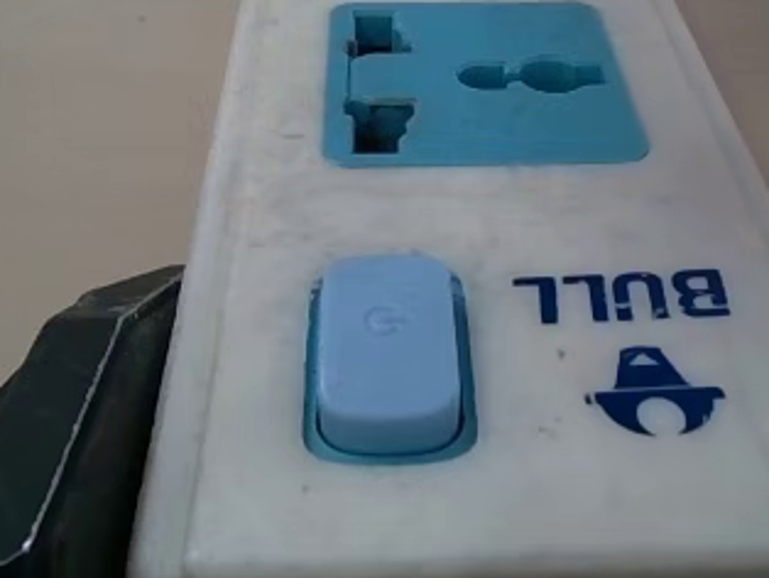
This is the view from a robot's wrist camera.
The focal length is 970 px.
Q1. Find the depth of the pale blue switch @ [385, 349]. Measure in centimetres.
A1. 6.9 cm

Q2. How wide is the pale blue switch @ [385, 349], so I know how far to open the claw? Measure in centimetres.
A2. 1.1 cm

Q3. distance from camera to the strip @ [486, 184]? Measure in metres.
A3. 0.087 m

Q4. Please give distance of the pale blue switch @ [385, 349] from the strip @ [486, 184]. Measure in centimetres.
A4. 2.3 cm

